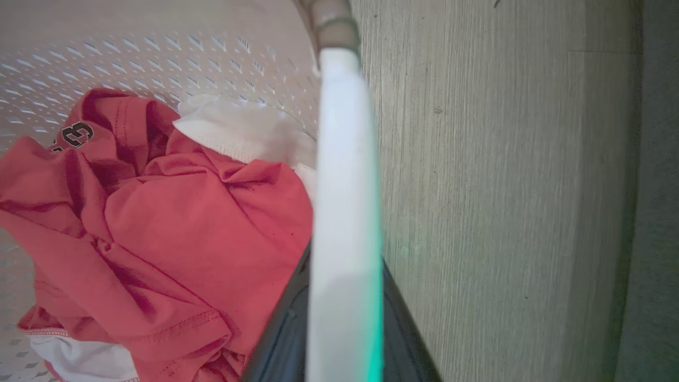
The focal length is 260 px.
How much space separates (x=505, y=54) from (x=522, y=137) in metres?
0.063

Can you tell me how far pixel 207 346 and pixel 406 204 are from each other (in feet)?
0.528

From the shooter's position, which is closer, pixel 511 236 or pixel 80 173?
pixel 80 173

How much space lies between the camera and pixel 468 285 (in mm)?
200

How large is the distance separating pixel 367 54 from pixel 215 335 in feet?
0.723

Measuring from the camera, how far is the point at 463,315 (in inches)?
7.94

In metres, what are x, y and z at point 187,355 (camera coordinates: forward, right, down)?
(0.141, -0.083, 0.092)

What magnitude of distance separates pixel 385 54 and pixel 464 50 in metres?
0.059

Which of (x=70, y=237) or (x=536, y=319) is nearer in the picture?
(x=70, y=237)

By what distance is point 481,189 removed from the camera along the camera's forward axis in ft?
0.646

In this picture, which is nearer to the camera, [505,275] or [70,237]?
[70,237]

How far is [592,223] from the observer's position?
0.204m

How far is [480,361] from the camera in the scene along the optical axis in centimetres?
20.2

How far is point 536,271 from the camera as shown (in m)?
0.198

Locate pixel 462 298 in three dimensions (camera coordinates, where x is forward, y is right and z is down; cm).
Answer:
(20.2, 9.7, 8.7)

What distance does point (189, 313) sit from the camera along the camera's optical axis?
145 mm

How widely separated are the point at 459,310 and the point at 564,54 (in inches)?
8.38

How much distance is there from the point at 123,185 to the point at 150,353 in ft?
0.340

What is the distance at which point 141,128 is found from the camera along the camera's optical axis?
0.537 ft

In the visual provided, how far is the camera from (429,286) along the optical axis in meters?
0.206

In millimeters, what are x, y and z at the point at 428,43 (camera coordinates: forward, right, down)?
(201, 70, -111)
